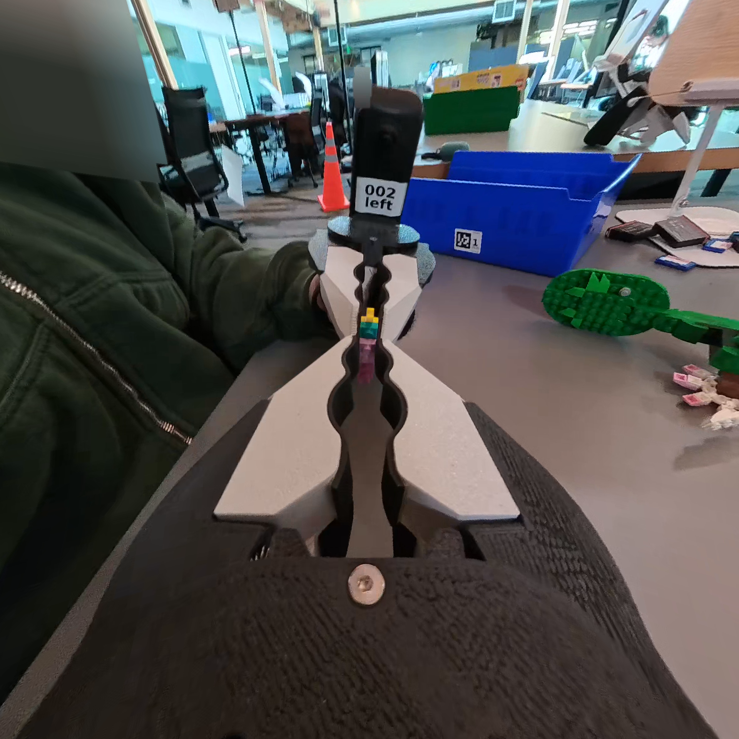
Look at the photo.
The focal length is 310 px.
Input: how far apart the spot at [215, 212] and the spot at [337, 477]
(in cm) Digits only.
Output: 368.1
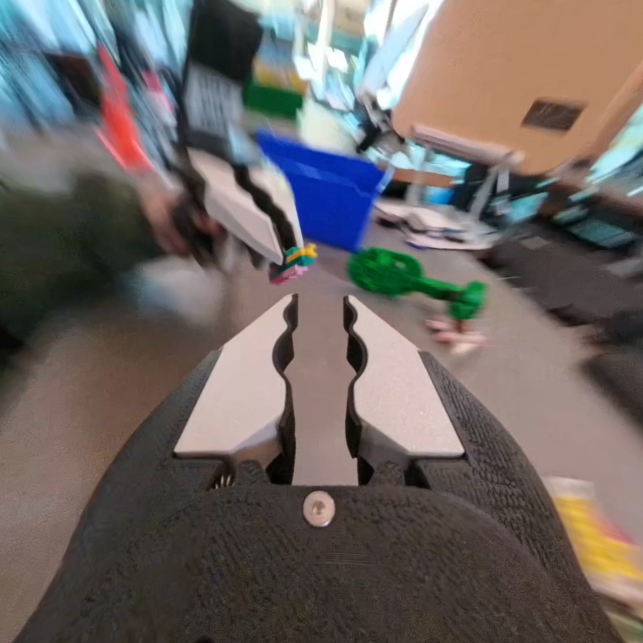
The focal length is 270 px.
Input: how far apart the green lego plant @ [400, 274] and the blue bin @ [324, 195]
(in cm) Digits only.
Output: 17.0
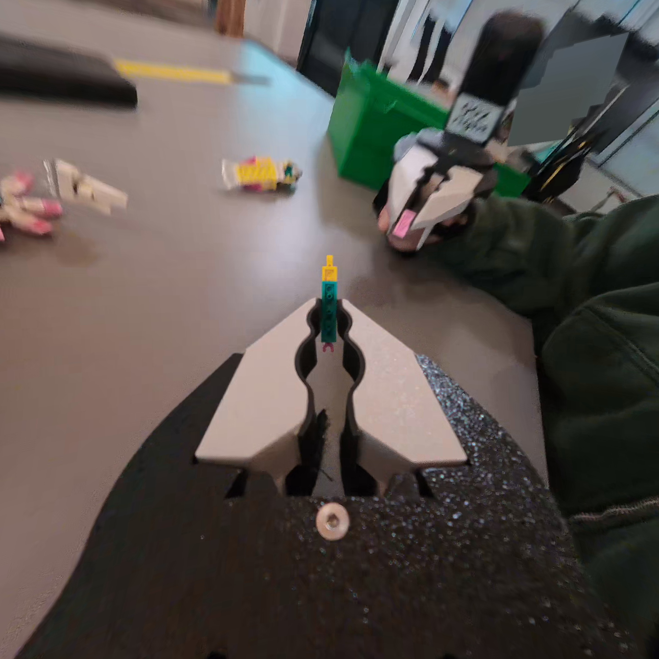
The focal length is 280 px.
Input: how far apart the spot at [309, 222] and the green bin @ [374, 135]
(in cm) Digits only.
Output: 16.6
